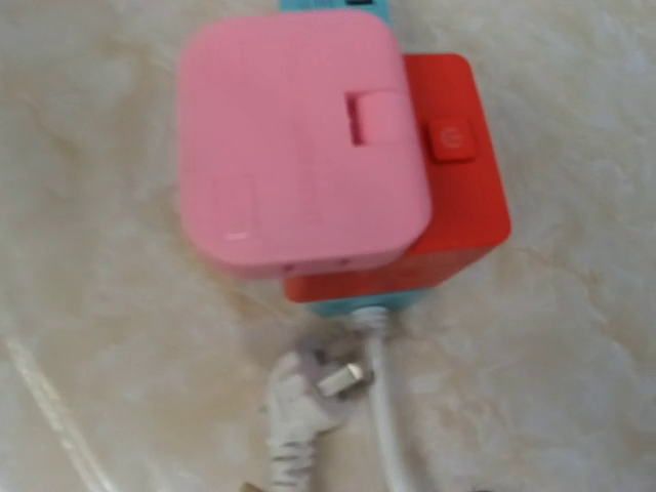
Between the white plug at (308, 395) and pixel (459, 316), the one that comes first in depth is the white plug at (308, 395).
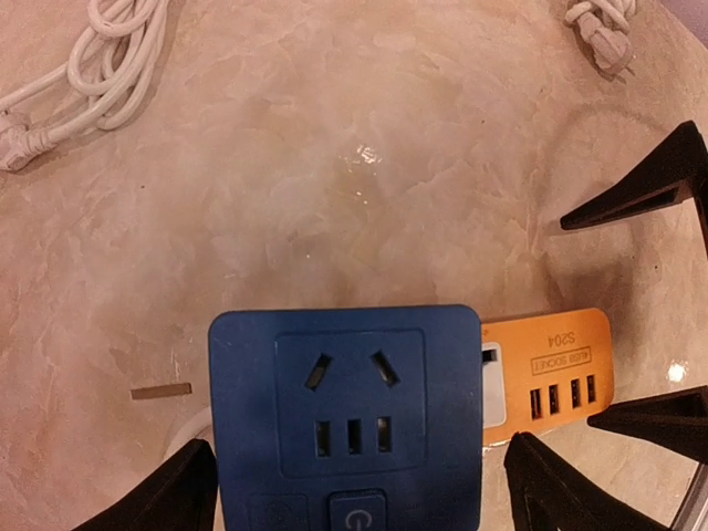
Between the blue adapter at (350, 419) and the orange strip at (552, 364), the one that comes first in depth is the blue adapter.
